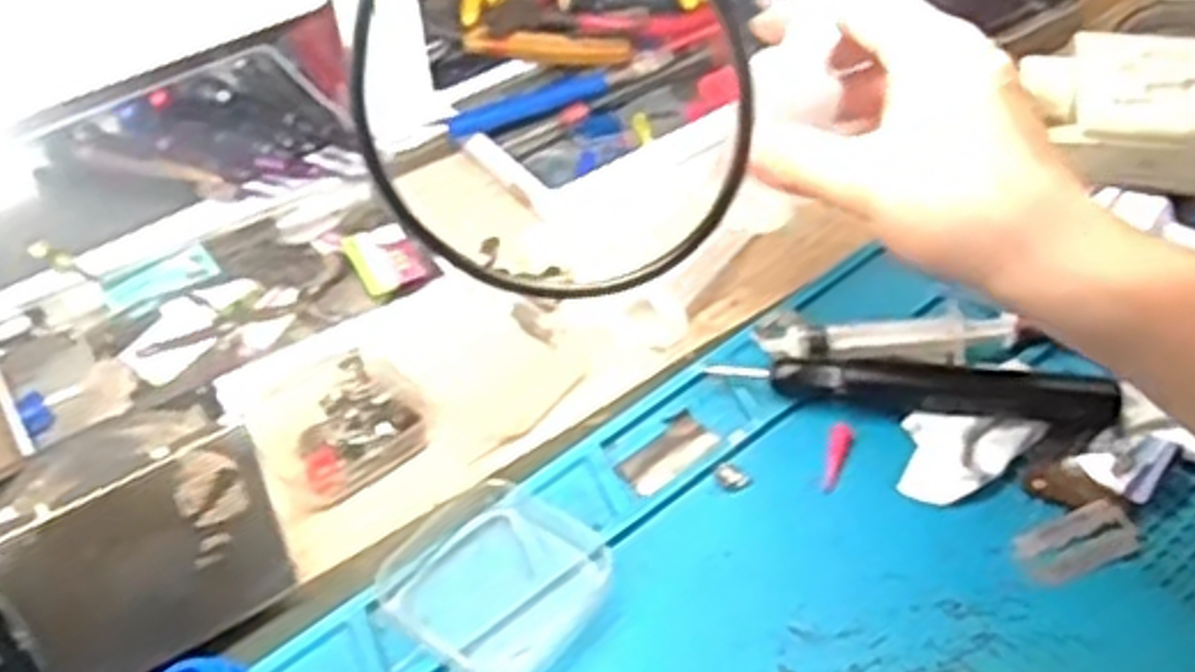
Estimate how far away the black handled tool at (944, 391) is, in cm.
48.1
